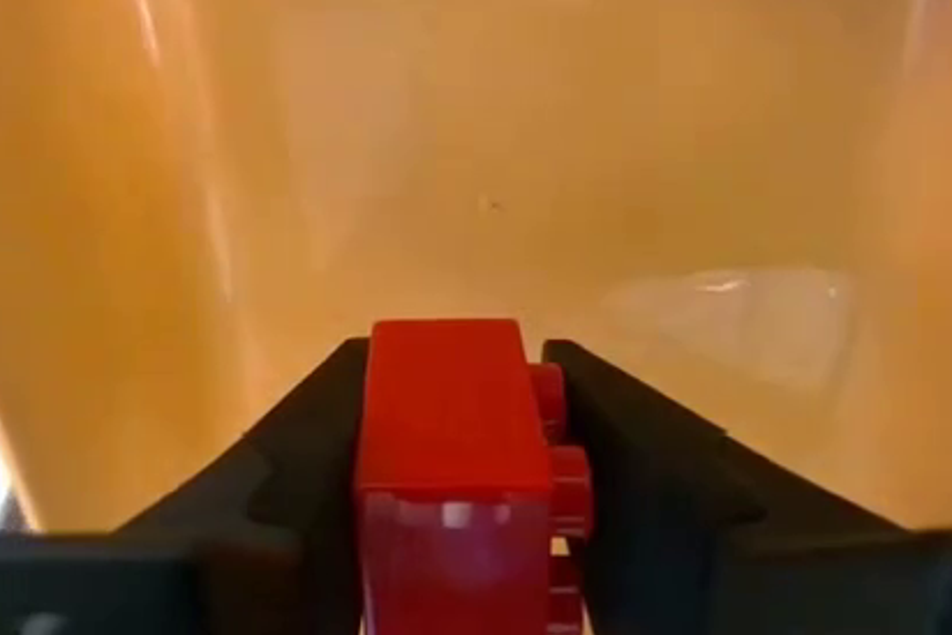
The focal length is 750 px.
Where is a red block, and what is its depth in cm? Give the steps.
Pixel: (456, 446)
Edges: (357, 489), (588, 489)
Span in the image = 588 - 357 = 231 px
Real span ≈ 2.2 cm
Distance from the camera = focal length * real span / span in the image = 750 * 2.2 / 231 = 7.1 cm
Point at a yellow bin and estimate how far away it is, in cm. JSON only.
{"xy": [123, 174], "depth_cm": 13.6}
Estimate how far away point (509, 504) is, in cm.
6.8
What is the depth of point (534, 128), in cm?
12.2
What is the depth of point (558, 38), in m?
0.11
